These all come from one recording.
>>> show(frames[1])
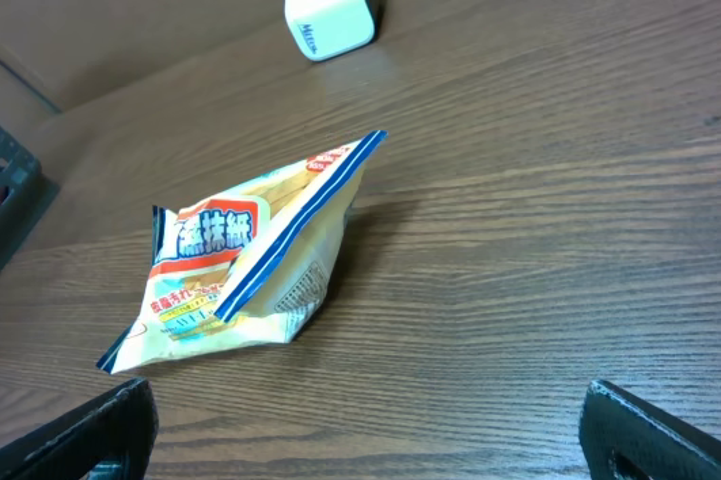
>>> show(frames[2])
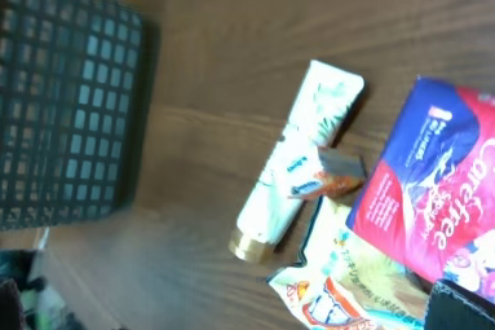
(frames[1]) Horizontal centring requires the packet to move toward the right.
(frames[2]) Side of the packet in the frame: right.
